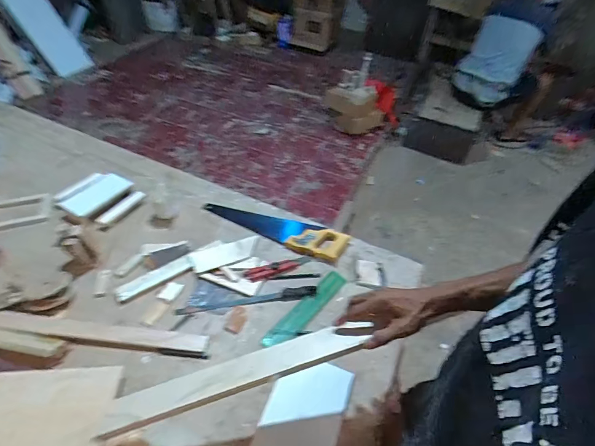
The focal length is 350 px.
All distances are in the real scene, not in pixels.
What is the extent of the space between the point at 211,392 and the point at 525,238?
1975 millimetres

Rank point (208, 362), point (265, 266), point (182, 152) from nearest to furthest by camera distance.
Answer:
point (208, 362)
point (265, 266)
point (182, 152)

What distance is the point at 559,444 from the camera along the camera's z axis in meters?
0.21

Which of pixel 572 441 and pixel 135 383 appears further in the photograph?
pixel 135 383

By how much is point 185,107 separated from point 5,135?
1458 millimetres

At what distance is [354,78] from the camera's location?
7.421 ft

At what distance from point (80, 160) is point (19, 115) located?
1.209 feet

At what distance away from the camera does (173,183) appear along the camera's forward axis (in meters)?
1.10

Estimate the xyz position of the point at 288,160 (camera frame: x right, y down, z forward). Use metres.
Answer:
(-0.054, -0.384, 2.128)

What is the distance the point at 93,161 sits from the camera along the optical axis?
112.4cm

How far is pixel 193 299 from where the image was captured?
77.3cm

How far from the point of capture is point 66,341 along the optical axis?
0.67 metres

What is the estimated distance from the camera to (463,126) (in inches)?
91.39

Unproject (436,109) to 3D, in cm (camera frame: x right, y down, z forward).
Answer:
(88.4, -72.8, 222.8)

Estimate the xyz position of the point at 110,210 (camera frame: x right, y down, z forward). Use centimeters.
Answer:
(-50.4, -3.4, 94.2)

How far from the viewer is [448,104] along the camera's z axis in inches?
87.44

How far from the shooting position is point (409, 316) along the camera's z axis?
0.52 metres

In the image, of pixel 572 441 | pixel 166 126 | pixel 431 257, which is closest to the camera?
pixel 572 441

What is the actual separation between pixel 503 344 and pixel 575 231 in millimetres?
115

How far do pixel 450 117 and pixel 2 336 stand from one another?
241.5 cm

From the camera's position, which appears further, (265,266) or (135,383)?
(265,266)

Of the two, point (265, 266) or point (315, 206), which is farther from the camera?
point (315, 206)

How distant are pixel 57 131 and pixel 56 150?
92 mm
